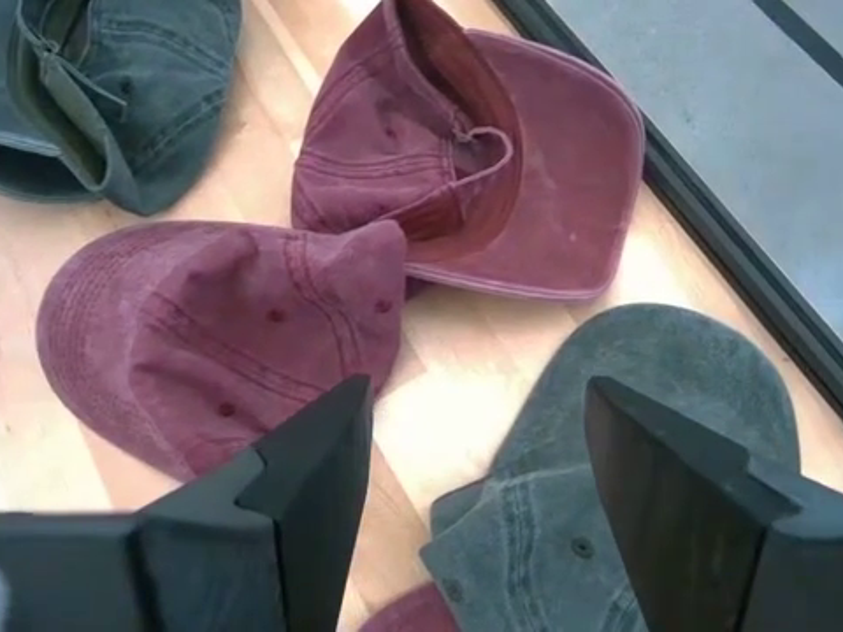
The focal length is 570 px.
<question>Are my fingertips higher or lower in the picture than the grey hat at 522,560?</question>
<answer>Higher</answer>
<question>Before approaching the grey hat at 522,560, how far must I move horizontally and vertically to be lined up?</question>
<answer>Right: 1 inch / down: 5 inches</answer>
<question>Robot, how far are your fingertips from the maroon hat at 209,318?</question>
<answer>Around 8 inches</answer>
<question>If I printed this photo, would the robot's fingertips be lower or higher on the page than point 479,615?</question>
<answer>Higher</answer>
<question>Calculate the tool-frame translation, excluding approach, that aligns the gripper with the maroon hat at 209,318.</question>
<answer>Left: 5 inches, then down: 2 inches</answer>
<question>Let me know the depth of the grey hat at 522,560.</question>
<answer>Around 10 inches</answer>
